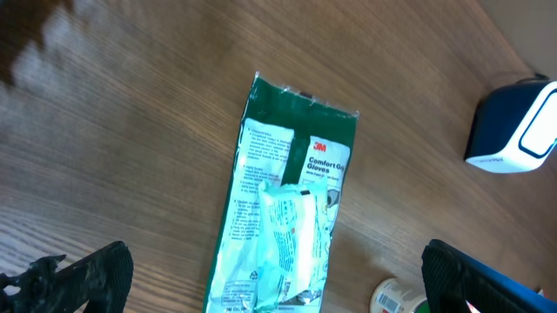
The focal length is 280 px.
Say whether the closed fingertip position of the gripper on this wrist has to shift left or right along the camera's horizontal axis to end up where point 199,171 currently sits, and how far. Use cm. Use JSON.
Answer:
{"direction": "left", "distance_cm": 7.3}

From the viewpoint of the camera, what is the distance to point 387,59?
0.351m

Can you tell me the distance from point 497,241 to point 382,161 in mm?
287

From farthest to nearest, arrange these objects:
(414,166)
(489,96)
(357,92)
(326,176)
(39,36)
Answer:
(489,96) > (414,166) > (357,92) > (326,176) > (39,36)

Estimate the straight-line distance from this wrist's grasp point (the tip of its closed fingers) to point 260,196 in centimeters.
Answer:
16.2

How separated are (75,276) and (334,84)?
299 millimetres

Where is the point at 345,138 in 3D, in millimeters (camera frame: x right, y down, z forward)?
(75, -21, 319)

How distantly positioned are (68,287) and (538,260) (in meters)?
0.708

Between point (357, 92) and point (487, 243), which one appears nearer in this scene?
point (357, 92)

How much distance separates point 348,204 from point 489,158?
0.718 ft

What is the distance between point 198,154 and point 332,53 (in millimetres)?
186

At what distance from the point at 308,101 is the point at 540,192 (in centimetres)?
50.5

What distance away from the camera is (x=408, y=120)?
1.212 feet

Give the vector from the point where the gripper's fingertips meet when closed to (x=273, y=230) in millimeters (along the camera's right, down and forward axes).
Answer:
(-4, 33, 160)

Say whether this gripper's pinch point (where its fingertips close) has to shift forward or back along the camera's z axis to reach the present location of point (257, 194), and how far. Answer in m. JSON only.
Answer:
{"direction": "forward", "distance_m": 0.176}

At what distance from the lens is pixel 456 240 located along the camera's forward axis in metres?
0.419

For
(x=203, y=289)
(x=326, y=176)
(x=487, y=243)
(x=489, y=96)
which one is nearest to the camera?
(x=203, y=289)

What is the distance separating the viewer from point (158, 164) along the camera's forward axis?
25.1 cm

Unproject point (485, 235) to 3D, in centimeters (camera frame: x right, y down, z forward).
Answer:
(32.9, 12.5, 44.6)

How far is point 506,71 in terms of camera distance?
0.449 m

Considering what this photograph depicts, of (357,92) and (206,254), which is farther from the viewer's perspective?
(357,92)

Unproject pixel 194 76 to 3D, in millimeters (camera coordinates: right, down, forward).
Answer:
(-78, -74, 260)

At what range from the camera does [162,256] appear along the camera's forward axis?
0.839 feet

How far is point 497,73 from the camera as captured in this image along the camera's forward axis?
0.441m

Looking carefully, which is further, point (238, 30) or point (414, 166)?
point (414, 166)

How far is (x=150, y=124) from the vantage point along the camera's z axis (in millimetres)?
247

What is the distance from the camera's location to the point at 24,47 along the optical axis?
21.1 cm
